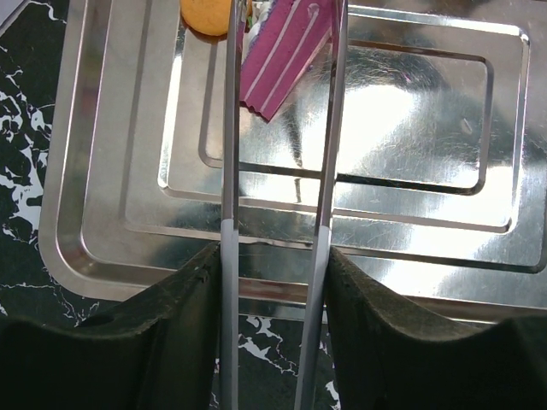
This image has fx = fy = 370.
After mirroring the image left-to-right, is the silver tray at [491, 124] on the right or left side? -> left
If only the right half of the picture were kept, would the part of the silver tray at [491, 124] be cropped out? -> no
